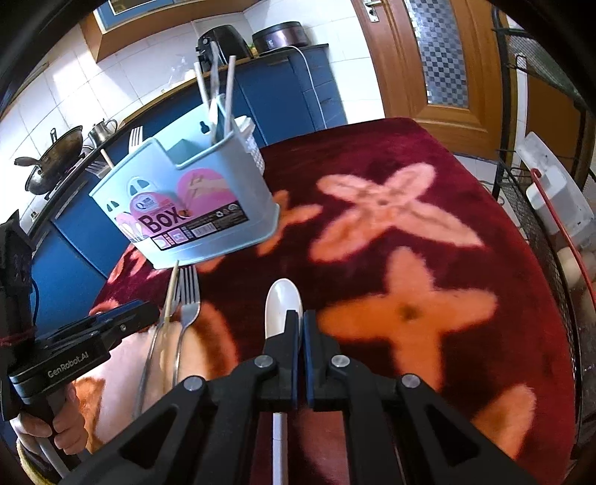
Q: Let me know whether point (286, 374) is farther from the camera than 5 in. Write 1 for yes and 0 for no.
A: 0
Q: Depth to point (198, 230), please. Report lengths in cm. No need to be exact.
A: 21 cm
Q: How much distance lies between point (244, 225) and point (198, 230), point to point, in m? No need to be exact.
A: 0.05 m
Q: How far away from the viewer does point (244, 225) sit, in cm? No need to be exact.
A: 21 cm
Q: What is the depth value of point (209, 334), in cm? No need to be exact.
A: 16 cm
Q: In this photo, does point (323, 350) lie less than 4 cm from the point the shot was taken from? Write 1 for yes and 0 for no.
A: 0
